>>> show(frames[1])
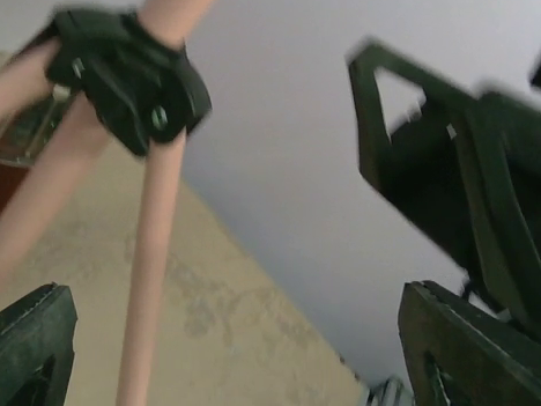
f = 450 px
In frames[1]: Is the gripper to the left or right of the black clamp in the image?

right

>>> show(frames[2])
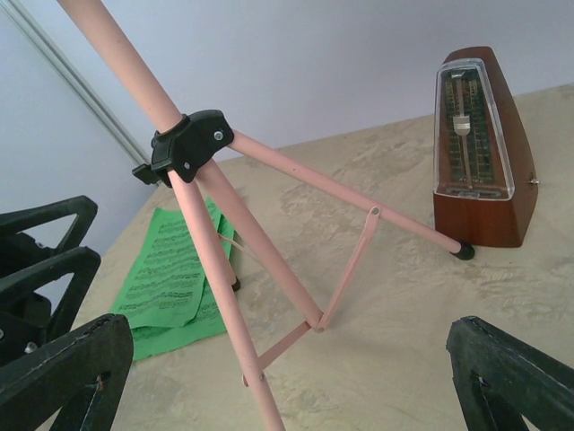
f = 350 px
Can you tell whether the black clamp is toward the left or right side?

left

